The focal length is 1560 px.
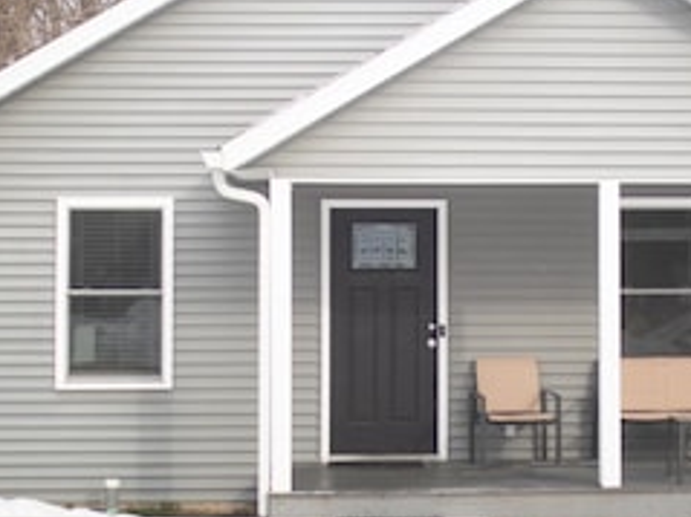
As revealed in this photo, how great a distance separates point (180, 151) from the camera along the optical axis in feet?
41.4

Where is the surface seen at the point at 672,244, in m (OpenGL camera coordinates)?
(2.73, 0.12, -12.91)

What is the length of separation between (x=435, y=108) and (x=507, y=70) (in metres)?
0.59

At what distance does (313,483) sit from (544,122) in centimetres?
316

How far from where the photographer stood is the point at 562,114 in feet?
36.2

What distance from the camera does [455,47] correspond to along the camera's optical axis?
36.1 ft

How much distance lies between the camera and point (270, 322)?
11245 mm

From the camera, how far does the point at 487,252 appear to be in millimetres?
12899

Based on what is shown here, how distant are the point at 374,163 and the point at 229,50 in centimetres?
236

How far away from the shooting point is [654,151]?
36.3 feet

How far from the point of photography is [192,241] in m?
12.6

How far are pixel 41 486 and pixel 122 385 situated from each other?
100 cm

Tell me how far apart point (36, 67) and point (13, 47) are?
31.2 ft

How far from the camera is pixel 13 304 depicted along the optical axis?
12538 mm

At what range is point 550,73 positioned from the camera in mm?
11047

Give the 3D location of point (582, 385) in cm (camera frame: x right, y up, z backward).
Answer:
(197, -105, -1296)

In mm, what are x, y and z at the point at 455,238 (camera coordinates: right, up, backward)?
(909, 168, -12867)

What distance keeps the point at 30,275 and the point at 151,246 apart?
0.97 metres
